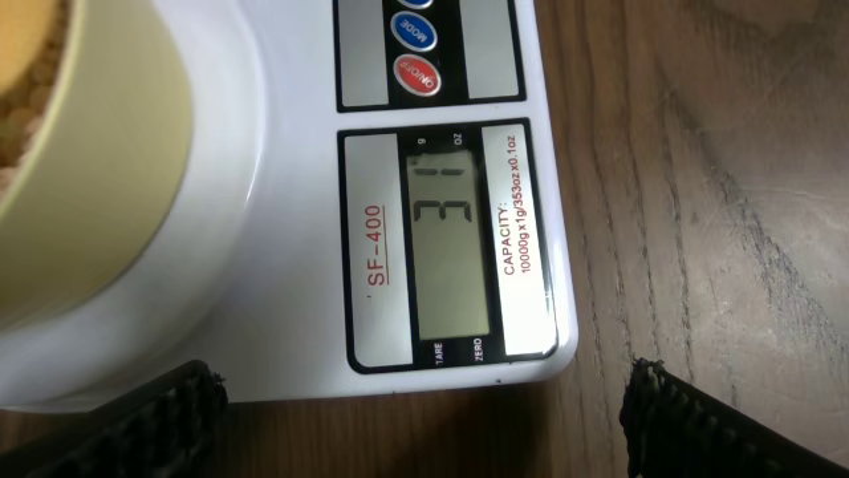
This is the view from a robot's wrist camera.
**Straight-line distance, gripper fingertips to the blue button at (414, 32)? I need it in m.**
0.103 m.

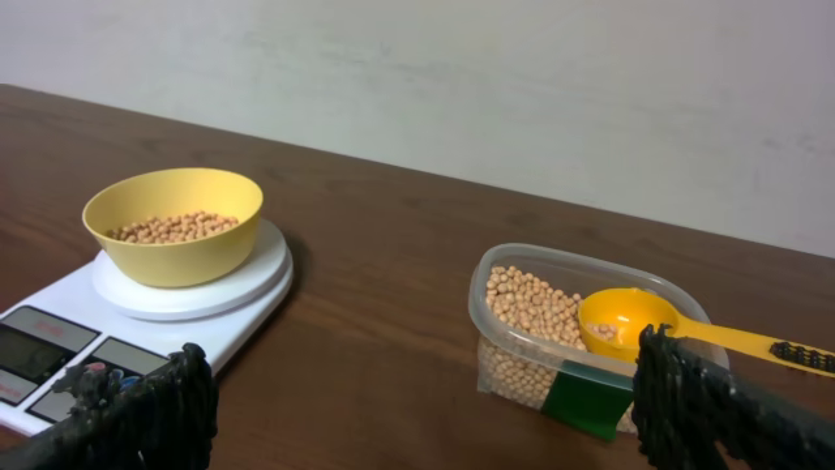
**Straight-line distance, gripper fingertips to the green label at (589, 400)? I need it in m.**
0.214 m.

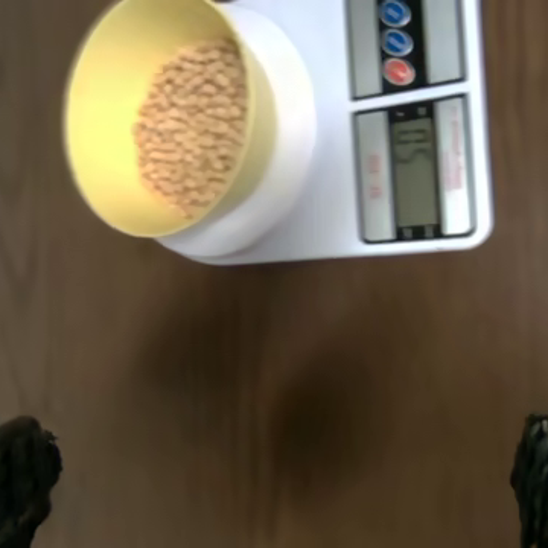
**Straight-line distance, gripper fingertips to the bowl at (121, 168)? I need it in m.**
0.227 m.

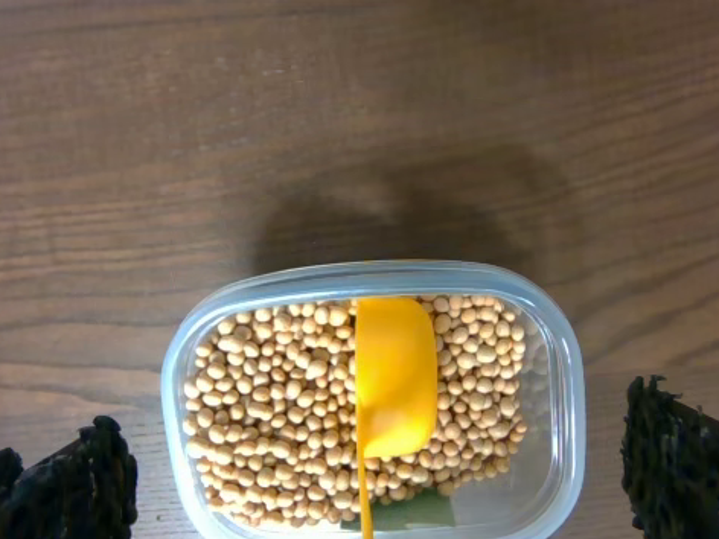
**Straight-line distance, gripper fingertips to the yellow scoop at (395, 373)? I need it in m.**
0.101 m.

